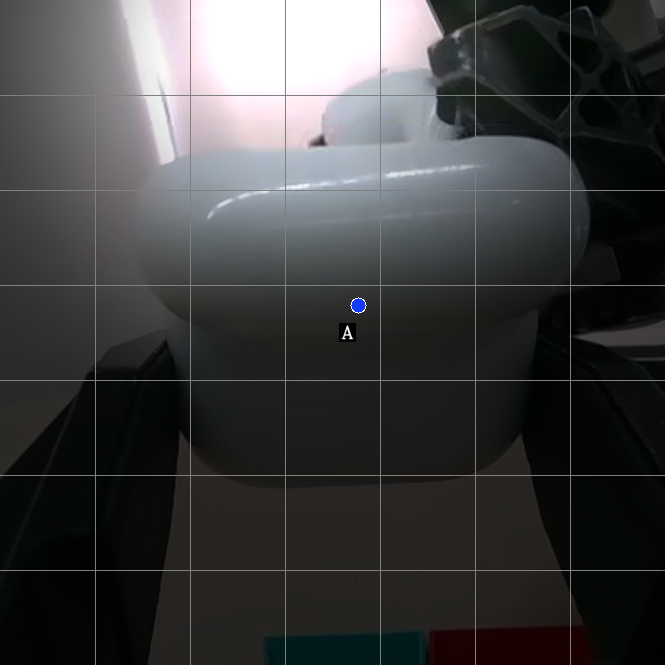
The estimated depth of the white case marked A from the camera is 7.1 centimetres.
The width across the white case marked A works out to 4.5 centimetres.
